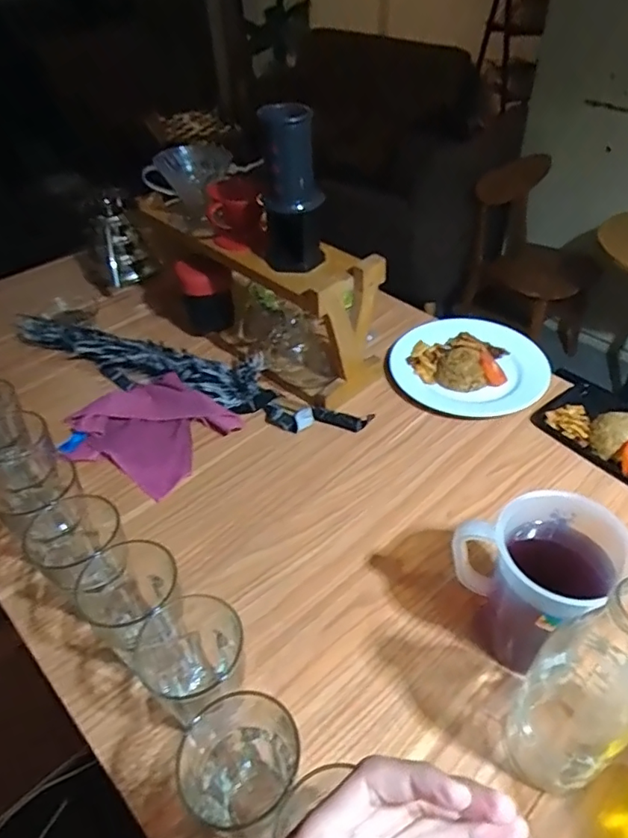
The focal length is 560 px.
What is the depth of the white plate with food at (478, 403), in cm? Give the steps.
Endpoints: (387, 369), (551, 369)
Real size ≈ 26.9 cm
Size in pixels = 551 − 387 = 164 px
Depth = focal length × real size ÷ size in pixels = 560 × 26.9 ÷ 164 = 91.9 cm
